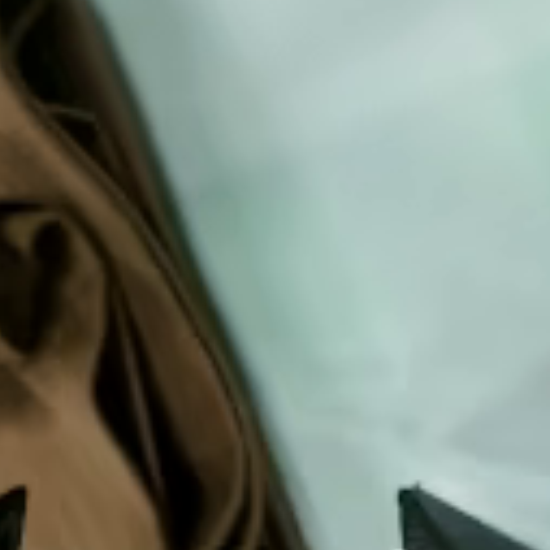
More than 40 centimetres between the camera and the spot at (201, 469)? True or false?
False
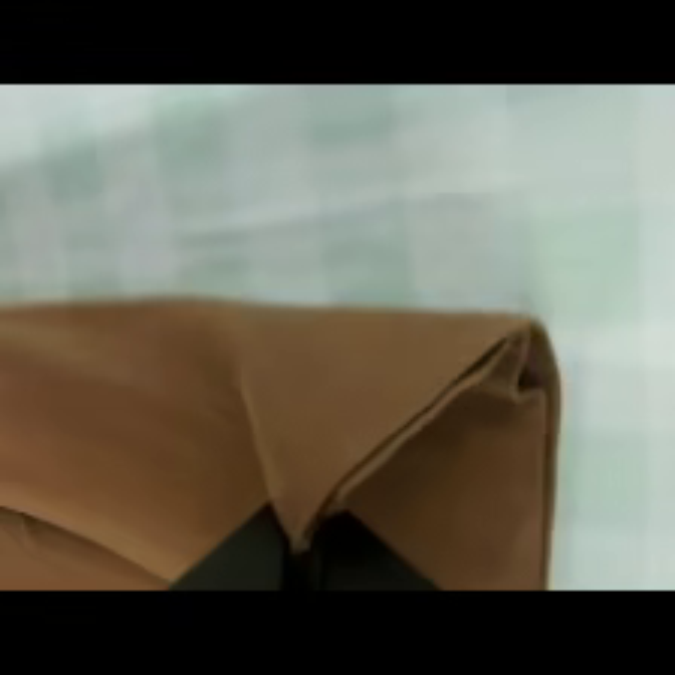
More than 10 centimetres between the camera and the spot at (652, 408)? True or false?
True
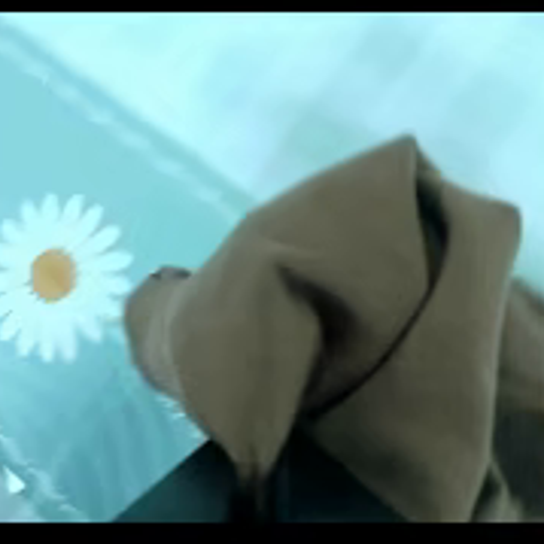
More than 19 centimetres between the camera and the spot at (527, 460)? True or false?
True
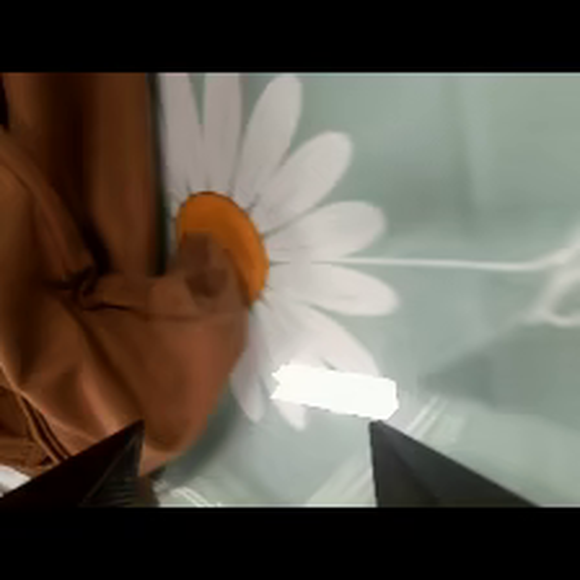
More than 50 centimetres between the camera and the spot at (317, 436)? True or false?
False
